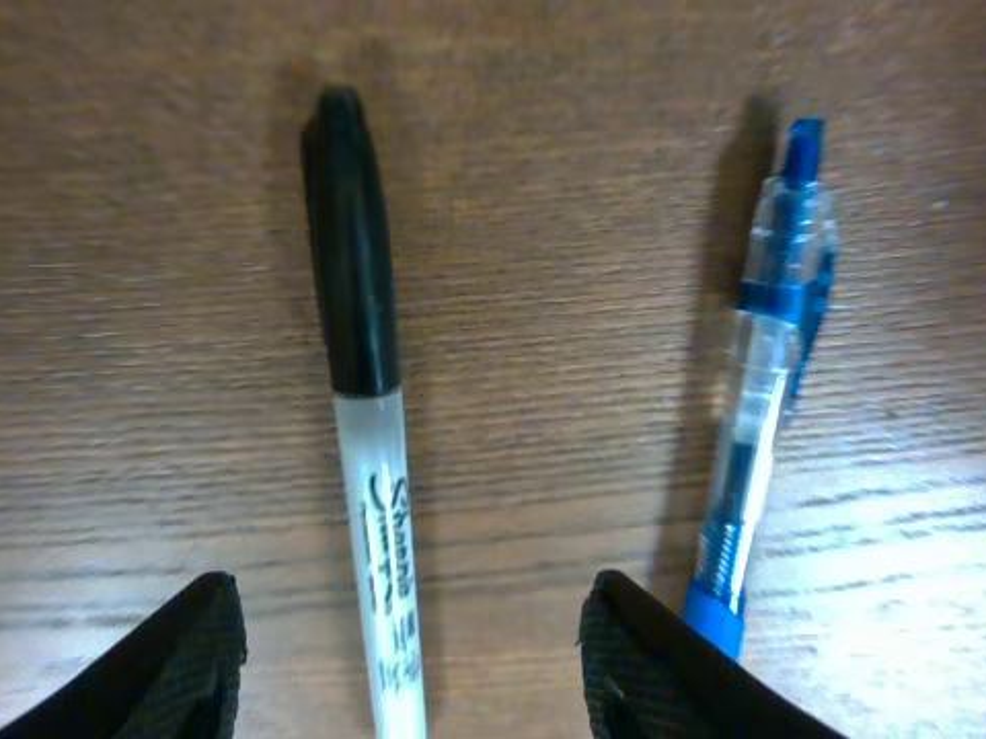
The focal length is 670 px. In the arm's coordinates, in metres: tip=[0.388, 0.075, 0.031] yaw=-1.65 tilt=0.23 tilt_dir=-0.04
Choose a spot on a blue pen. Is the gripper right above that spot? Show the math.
Blue pen: pixel (795, 239)
Where the gripper would land: (421, 505)
Offset right in the image ≈ 0.064 m
Offset up in the image ≈ 0.051 m
Image right, in the arm's axes = (cos(yaw), sin(yaw)) = (cos(-1.65), sin(-1.65)) = (-0.079, -0.997)
Image up, in the arm's axes = (-sin(yaw), cos(yaw)) = (0.997, -0.079)
Move = offset right × image right + offset up × image up = 0.064 × (-0.079, -0.997) + 0.051 × (0.997, -0.079) = (0.046, -0.068) m
New position = tip + move = (0.388, 0.075) + (0.046, -0.068) = (0.434, 0.007) m
Distance to move = √(0.046² + (-0.068)²) = 0.082 m
Lined up (within 0.02 m)? 0.082 ≥ 0.02, so no
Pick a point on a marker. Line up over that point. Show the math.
Marker: pixel (344, 187)
Where the gripper would land: (421, 505)
Offset right in the image ≈ -0.013 m
Offset up in the image ≈ 0.058 m
Image right, in the arm's axes = (cos(yaw), sin(yaw)) = (cos(-1.65), sin(-1.65)) = (-0.079, -0.997)
Image up, in the arm's axes = (-sin(yaw), cos(yaw)) = (0.997, -0.079)
Move = offset right × image right + offset up × image up = -0.013 × (-0.079, -0.997) + 0.058 × (0.997, -0.079) = (0.059, 0.008) m
New position = tip + move = (0.388, 0.075) + (0.059, 0.008) = (0.447, 0.083) m
Distance to move = √(0.059² + 0.008²) = 0.060 m
Lined up before the move (within 0.02 m)? 0.060 ≥ 0.02, so no
